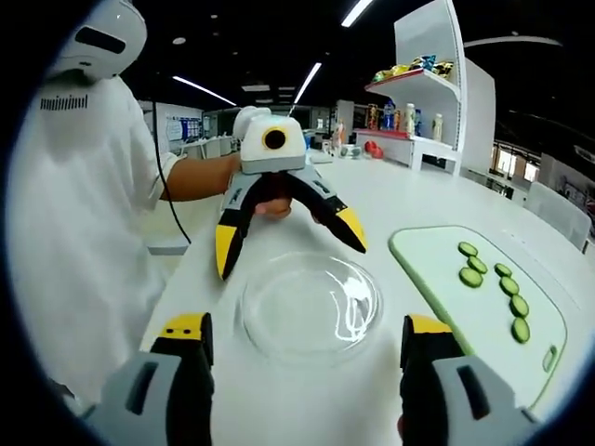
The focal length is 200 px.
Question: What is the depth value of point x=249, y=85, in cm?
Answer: 484.4 centimeters

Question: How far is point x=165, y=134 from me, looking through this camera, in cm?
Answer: 422.9 centimeters

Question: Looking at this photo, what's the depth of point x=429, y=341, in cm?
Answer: 6.6 centimeters

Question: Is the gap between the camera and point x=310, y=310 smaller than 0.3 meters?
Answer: yep

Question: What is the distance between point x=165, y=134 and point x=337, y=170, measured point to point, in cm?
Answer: 619.7 centimeters

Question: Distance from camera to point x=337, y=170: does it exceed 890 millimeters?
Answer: nope

